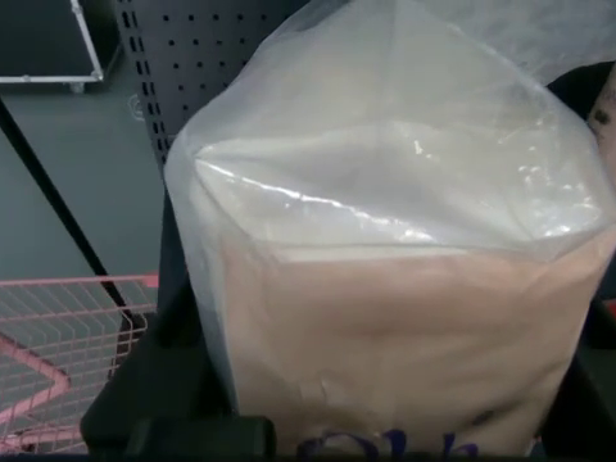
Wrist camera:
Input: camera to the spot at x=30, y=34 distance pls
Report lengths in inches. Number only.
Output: 82.6
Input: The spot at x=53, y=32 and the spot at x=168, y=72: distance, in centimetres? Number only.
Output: 207.4
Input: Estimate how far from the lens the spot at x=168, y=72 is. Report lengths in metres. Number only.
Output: 0.488
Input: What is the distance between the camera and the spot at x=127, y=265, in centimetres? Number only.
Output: 166.7
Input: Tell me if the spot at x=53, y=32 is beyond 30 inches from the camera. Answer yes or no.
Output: yes
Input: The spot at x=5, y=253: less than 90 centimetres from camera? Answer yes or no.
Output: no
